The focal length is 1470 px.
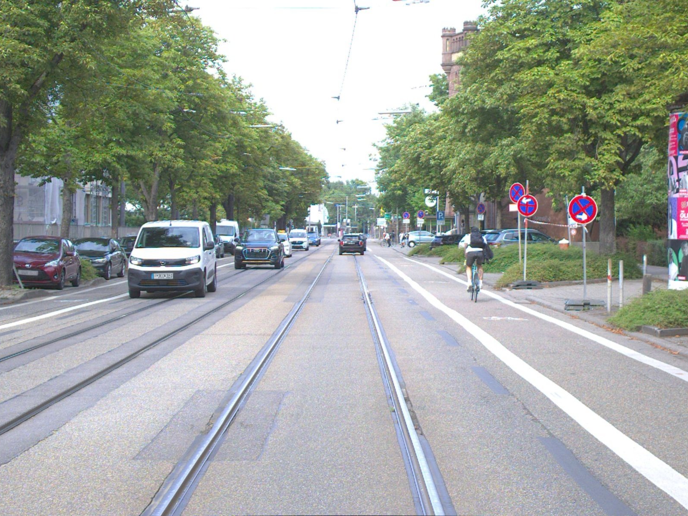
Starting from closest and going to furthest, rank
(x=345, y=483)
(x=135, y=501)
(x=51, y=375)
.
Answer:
(x=135, y=501), (x=345, y=483), (x=51, y=375)

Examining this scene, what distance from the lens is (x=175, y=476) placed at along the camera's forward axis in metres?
9.16

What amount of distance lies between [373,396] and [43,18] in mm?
23650

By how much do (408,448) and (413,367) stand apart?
245 inches

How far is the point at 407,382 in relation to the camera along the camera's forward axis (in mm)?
14997

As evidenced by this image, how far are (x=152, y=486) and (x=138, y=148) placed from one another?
47.7 meters

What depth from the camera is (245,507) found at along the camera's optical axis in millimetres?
8042

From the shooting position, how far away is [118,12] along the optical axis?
34710 millimetres

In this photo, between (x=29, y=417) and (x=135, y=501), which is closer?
(x=135, y=501)

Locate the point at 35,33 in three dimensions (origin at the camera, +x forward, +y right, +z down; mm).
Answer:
(34406, -7225, -5220)

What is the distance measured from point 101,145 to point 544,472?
41.7 meters

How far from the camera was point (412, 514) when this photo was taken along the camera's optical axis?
7.96 m

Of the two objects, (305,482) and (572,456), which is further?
(572,456)

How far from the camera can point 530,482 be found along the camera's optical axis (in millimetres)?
9088

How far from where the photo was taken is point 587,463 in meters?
9.75

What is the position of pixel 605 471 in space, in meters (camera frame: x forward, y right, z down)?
(9.62, 1.71, 1.38)

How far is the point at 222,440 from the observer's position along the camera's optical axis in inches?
419

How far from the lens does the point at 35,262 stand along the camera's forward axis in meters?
41.3

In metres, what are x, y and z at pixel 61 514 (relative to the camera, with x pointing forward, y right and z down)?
(7.82, -1.50, 1.35)

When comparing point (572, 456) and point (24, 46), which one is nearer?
point (572, 456)

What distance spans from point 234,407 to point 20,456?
3.37 metres

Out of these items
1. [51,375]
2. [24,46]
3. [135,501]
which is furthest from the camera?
[24,46]

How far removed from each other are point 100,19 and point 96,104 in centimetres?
1364
